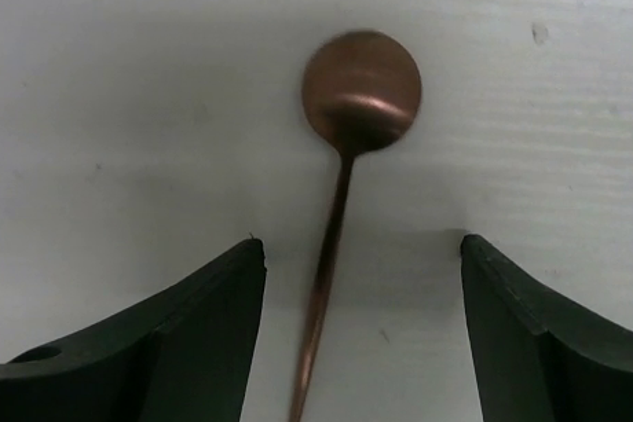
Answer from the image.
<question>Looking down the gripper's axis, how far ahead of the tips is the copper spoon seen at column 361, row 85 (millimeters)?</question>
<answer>20 mm</answer>
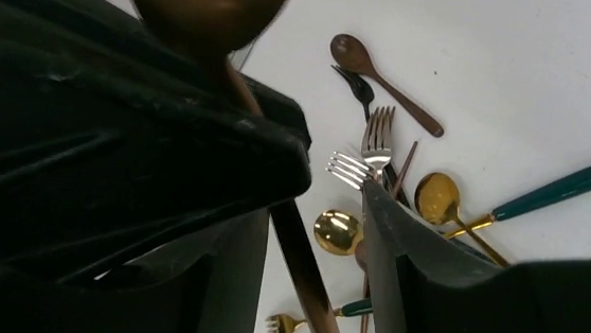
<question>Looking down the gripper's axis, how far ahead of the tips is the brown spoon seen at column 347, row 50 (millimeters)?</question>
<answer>262 mm</answer>
